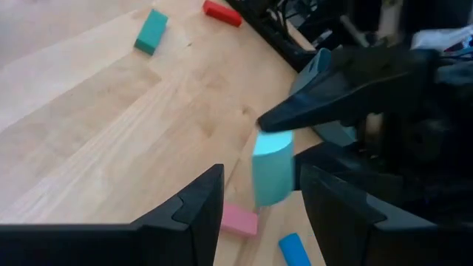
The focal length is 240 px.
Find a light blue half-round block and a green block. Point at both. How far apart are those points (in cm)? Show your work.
Light blue half-round block: pixel (273, 151), depth ≈ 10.6 cm
Green block: pixel (148, 39), depth ≈ 30.2 cm
Difference in the image plane ≈ 18.3 cm
Depth difference = 30.2 − 10.6 = 19.6 cm
Total distance = √(difference in the image plane² + depth difference²) = √(18.3² + 19.6²) = 26.8 cm
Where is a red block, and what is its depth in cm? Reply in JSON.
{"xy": [220, 15], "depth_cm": 43.4}
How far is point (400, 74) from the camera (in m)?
0.115
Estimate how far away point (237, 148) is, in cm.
32.7
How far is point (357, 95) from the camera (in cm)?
12.1
